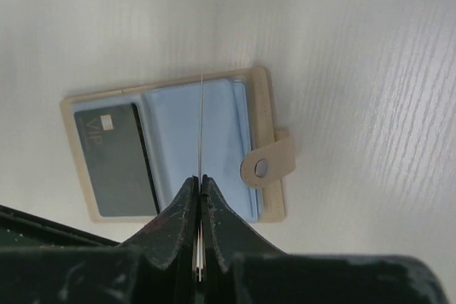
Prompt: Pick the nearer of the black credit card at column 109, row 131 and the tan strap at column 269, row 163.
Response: The nearer one is the tan strap.

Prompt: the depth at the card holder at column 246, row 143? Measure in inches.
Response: 8.4 inches.

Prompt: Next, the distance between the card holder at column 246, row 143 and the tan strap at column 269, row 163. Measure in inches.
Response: Roughly 1.0 inches in a straight line.

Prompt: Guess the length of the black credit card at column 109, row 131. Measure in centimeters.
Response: Looks like 8.5 centimeters.

